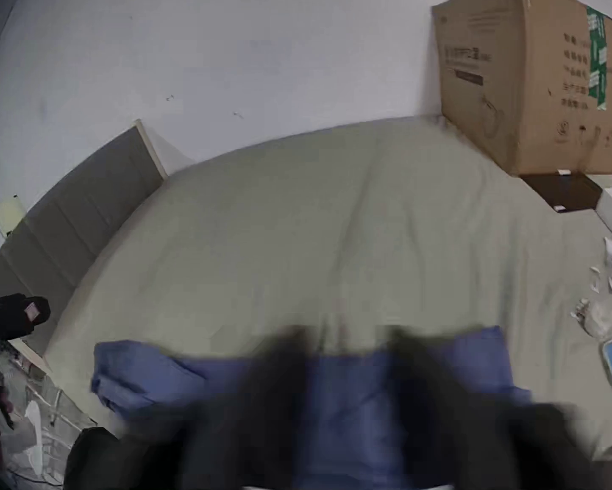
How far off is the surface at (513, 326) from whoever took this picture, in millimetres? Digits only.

221

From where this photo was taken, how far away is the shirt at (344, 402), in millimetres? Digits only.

222

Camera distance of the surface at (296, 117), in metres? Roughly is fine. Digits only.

0.99

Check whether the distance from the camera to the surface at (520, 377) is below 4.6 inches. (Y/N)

N

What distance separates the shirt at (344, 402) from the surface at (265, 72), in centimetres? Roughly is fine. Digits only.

113

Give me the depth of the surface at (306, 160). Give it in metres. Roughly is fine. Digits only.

0.76

